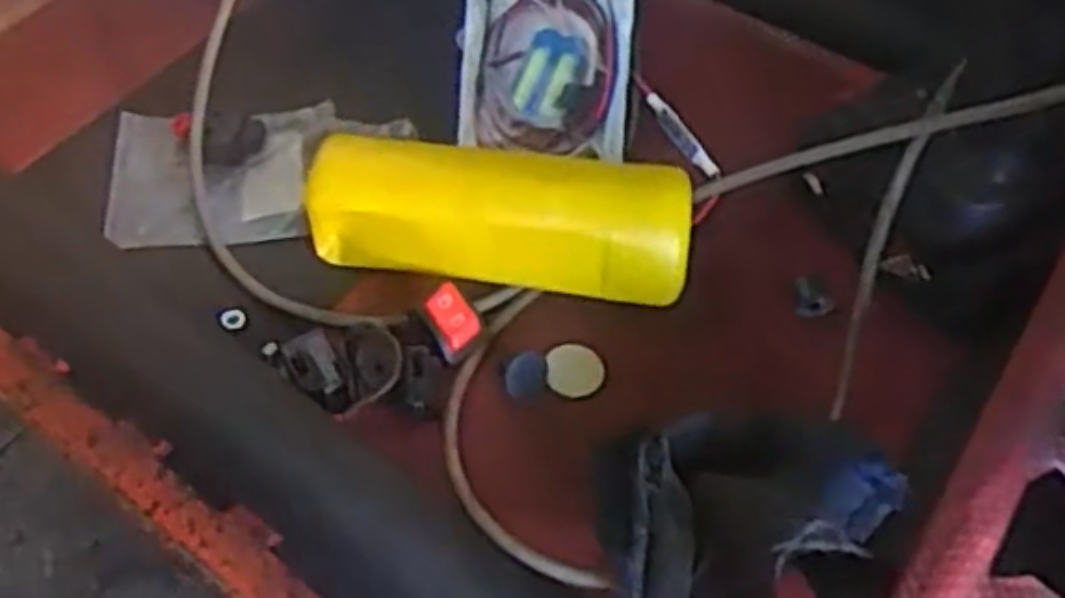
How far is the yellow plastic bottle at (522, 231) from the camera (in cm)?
49.7
